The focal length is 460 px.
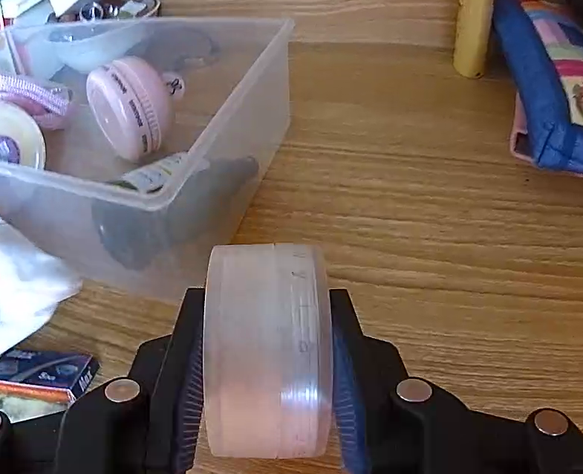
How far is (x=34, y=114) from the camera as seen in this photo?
26.8 cm

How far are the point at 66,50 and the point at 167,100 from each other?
0.135 meters

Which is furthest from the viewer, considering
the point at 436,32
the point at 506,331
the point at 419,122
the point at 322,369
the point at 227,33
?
the point at 436,32

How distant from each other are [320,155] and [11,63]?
27.5 cm

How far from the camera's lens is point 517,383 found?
6.50 inches

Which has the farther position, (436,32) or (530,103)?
(436,32)

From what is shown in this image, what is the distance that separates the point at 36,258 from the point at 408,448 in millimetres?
151

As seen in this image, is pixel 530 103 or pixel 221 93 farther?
pixel 221 93

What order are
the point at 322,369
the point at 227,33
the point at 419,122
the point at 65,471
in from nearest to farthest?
1. the point at 65,471
2. the point at 322,369
3. the point at 227,33
4. the point at 419,122

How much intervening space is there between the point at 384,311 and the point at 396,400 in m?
0.121

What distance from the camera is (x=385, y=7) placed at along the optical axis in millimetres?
348

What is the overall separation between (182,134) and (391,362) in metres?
0.247

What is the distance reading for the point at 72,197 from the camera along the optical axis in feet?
0.528

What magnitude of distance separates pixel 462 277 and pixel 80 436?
182 mm

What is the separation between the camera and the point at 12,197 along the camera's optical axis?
17.9 cm

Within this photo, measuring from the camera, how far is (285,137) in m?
0.288

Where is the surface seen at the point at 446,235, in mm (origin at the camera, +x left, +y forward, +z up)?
(-79, 224, 0)

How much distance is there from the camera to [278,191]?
0.255 metres

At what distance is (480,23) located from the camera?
28.6cm

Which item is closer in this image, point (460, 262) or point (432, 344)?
point (432, 344)

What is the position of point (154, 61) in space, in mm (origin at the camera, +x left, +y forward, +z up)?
(94, 289, 120)

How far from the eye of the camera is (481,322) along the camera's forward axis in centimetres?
18.7

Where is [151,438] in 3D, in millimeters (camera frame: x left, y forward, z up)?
(23, 70, -35)
